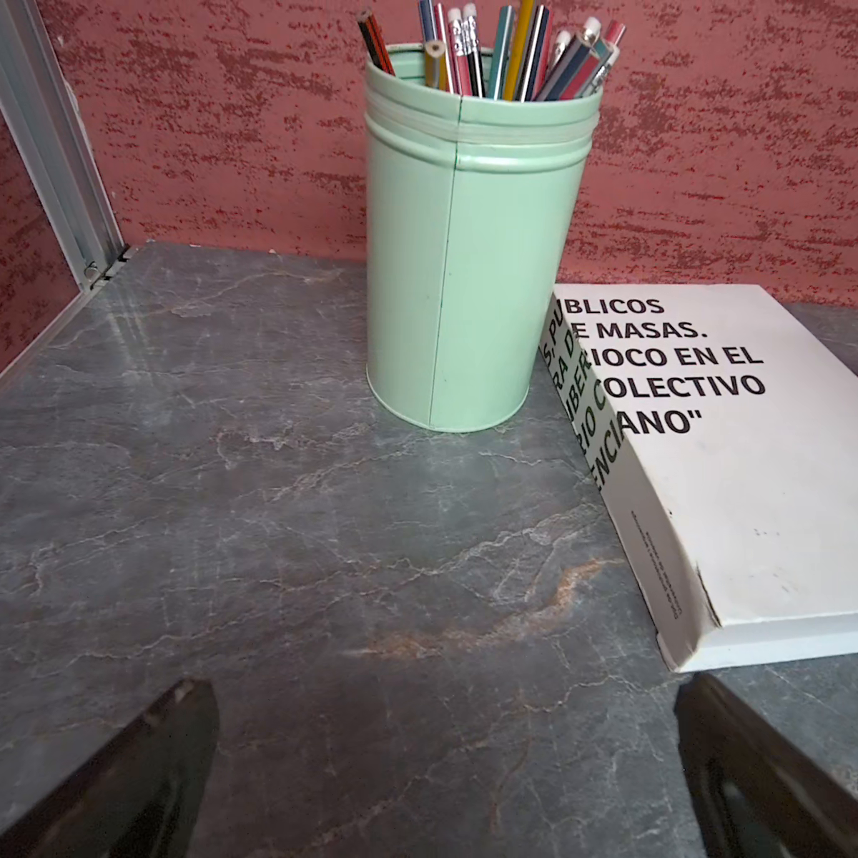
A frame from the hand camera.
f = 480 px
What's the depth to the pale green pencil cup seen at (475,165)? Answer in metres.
approx. 0.183 m
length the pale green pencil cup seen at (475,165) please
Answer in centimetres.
approx. 15.3 cm
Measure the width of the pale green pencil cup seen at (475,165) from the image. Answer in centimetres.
approx. 9.1 cm
